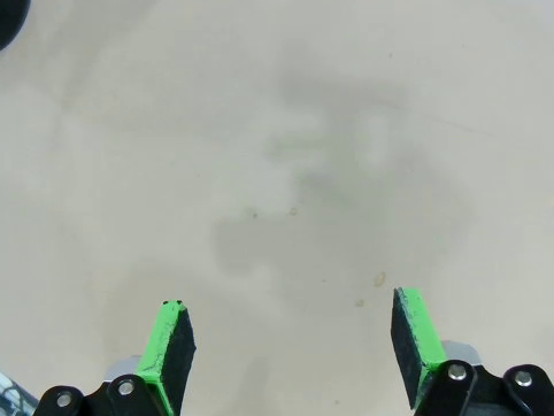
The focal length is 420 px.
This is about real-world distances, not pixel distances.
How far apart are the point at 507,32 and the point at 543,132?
0.078 meters

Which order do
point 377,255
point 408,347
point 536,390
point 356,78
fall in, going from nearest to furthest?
point 536,390
point 408,347
point 356,78
point 377,255

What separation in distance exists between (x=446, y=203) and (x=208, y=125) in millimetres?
172

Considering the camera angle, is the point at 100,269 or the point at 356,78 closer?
the point at 356,78

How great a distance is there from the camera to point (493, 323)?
0.292 m

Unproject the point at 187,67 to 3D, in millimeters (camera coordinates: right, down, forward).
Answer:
(-60, -95, 265)

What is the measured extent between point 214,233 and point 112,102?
118 millimetres

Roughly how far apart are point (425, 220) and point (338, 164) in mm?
73

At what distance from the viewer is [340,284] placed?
29.0cm

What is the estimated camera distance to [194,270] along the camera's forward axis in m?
0.294

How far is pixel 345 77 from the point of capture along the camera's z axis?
26.1 cm

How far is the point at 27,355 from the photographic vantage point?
320mm

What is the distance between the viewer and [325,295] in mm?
293

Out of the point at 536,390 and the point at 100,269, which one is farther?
the point at 100,269

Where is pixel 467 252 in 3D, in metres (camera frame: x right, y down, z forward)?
(0.139, 0.032, 0.281)

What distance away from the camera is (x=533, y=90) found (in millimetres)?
254

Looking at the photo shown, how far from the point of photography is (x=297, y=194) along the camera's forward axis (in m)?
0.279

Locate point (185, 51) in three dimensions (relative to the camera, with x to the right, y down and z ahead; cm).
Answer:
(-6.2, -10.6, 26.3)

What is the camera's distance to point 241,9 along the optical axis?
0.255 meters

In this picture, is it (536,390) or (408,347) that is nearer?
(536,390)

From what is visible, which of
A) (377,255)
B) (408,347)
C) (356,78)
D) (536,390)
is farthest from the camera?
(377,255)

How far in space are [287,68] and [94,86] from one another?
138 millimetres

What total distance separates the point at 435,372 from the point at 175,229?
225 mm
